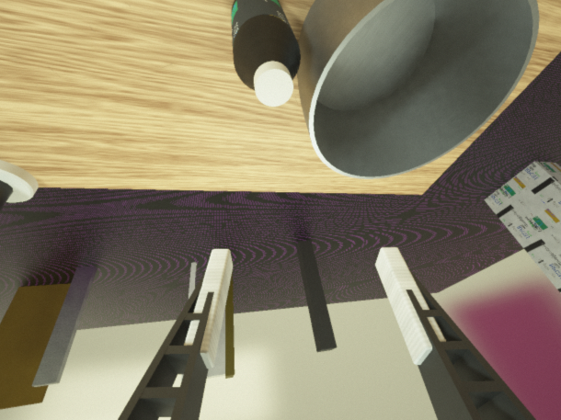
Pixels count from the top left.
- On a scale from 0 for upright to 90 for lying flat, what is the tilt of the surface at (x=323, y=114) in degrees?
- Roughly 9°.
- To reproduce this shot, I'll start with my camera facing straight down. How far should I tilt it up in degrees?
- Roughly 55°.
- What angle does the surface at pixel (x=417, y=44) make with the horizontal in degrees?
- Roughly 0°.
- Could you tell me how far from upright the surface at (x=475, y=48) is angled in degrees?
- Roughly 5°.
